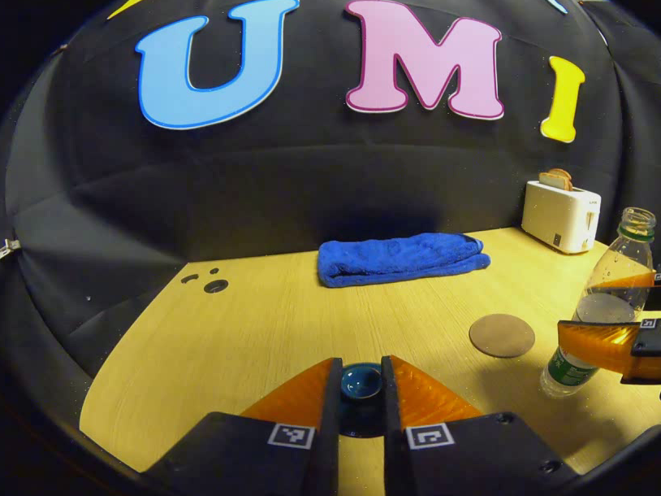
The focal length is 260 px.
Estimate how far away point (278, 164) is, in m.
0.476
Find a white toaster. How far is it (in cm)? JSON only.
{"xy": [559, 216], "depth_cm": 49.9}
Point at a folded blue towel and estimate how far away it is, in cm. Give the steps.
Location: (402, 258)
Opposite edges: (317, 265), (482, 251)
Size in pixels = sqrt((482 - 317)^2 + (265 - 251)^2) = 166 px
Physical size: about 34.4 cm
Distance = focal length * physical size / size in pixels = 260 * 34.4 / 166 = 53.9 cm
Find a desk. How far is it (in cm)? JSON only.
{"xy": [258, 334], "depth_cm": 35.2}
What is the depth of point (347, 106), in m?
0.435
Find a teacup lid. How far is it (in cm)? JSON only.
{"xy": [360, 383], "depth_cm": 11.2}
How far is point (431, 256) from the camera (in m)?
0.552
